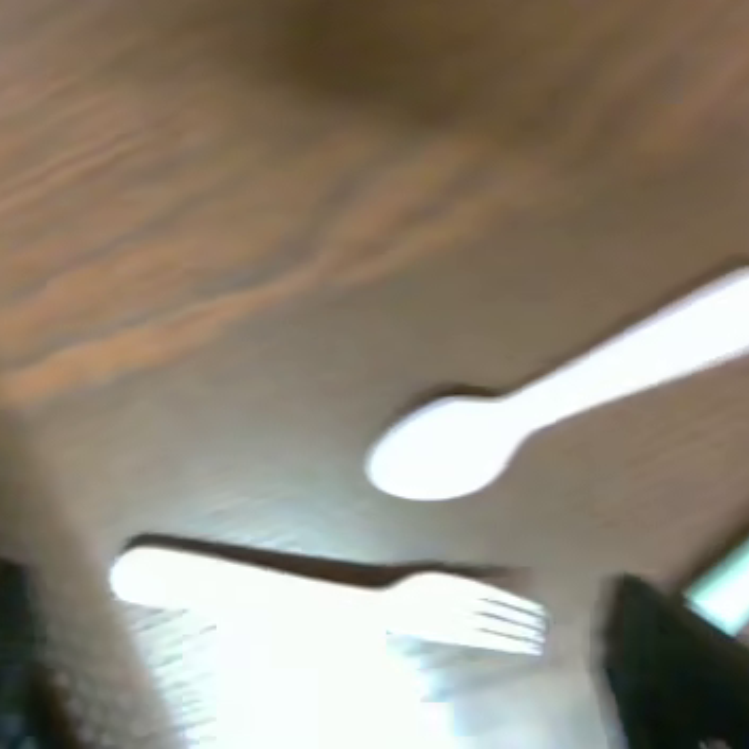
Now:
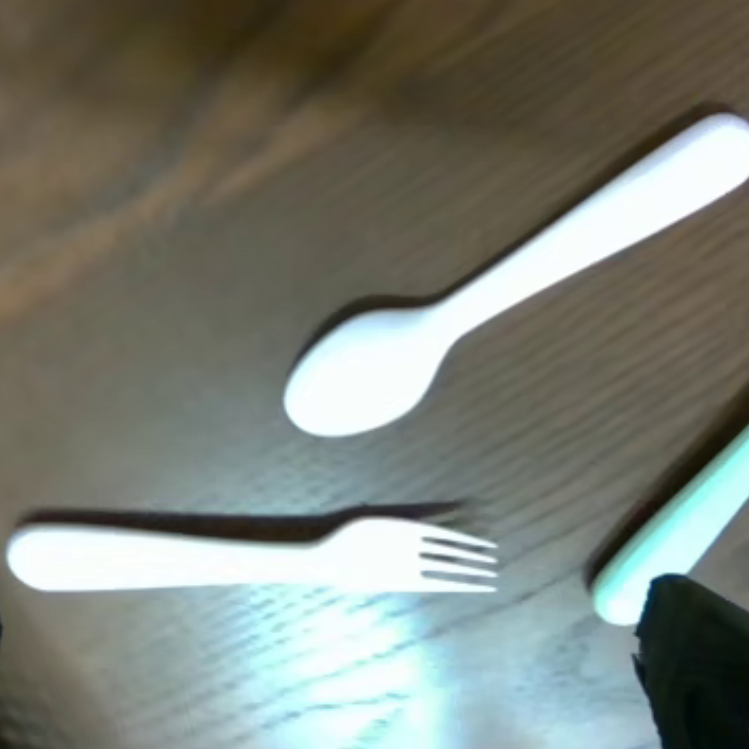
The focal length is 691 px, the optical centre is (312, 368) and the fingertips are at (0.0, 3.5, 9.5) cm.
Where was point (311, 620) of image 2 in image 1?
[369, 658]
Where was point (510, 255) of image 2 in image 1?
[572, 361]
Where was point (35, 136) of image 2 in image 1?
[192, 223]
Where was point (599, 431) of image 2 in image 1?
[636, 520]
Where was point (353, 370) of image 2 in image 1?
[433, 444]
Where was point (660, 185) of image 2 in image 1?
[705, 320]
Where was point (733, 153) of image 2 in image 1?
out of view
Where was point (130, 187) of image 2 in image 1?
[267, 270]
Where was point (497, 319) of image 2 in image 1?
[568, 419]
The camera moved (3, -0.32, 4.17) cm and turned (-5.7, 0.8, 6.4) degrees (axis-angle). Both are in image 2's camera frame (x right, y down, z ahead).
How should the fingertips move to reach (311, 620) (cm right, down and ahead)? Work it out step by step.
Match in image 1: (369, 658)
Lens distortion: small
With the camera's turn undone = (369, 658) rotated by (5.7, -0.8, -6.4) degrees = (385, 573)
Parallax in x = 385 - 311 = 74 px
Pixels from centre = 385 - 312 = 73 px
Depth = (focal length · move right - pixels from centre · move ahead) / parallax = (691 · 3 - 73 · 4.17) / 74 = (2073 - 304.41) / 74 = 1768.59 / 74 = 23.9 cm
Right of the camera = (x - centre x) · depth / focal length = (311 - 312) · 23.9 / 691 = 0.0 cm
Down from the camera = (y - centre y) · depth / focal length = (620 - 368) · 23.9 / 691 = 8.7 cm
From the fingertips = (right, down, depth) - fingertips = (0.0, 8.7, 23.9) - (0.0, 3.5, 9.5) = (0.0, 5.2, 14.4) cm
Between the fingers? no
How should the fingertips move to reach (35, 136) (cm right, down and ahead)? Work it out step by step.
Match in image 1: (192, 223)
Lens distortion: small
With the camera's turn undone = (192, 223) rotated by (5.7, -0.8, -6.4) degrees = (159, 165)
Parallax in x = 159 - 35 = 124 px
Pixels from centre = 159 - 312 = -153 px
Depth = (focal length · move right - pixels from centre · move ahead) / parallax = (691 · 3 - (-153) · 4.17) / 124 = (2073 - (-638.01)) / 124 = 2711.01 / 124 = 21.9 cm
Right of the camera = (x - centre x) · depth / focal length = (35 - 312) · 21.9 / 691 = -8.8 cm
Down from the camera = (y - centre y) · depth / focal length = (136 - 368) · 21.9 / 691 = -7.4 cm
From the fingertips = (right, down, depth) - fingertips = (-8.8, -7.4, 21.9) - (0.0, 3.5, 9.5) = (-8.8, -10.9, 12.4) cm
Between the fingers? no
